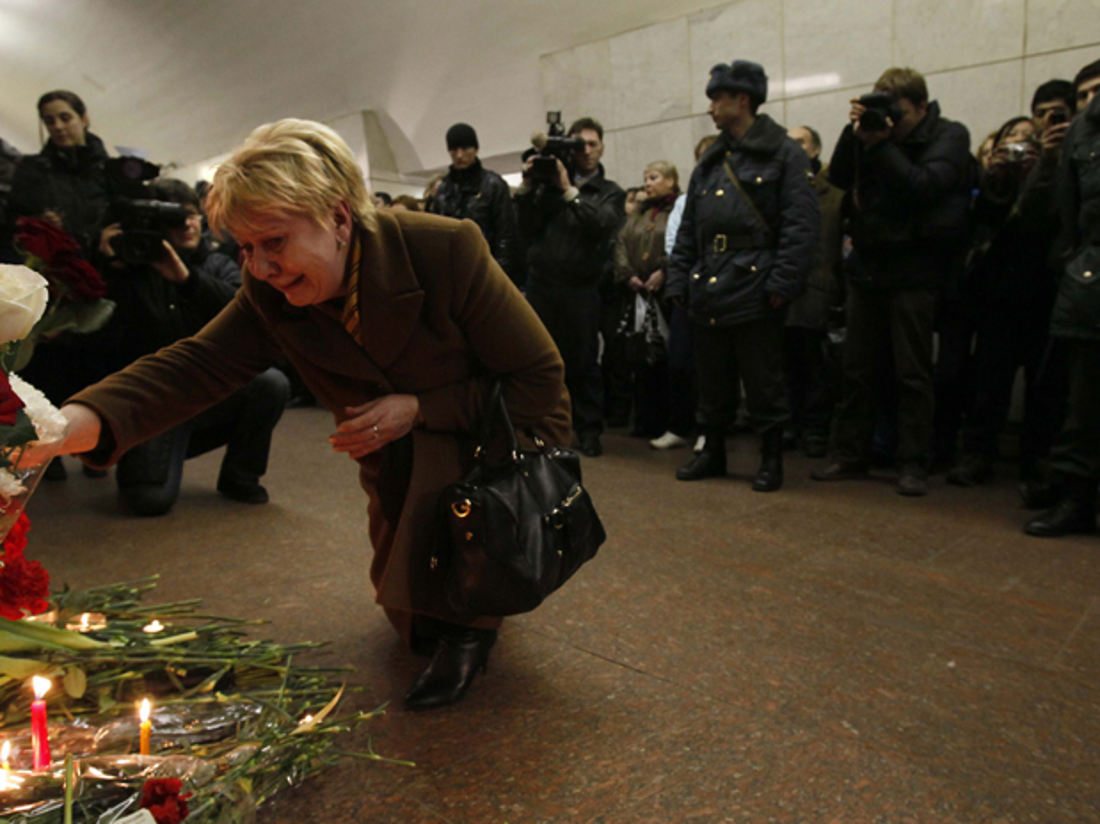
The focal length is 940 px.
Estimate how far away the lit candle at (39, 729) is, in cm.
142.3
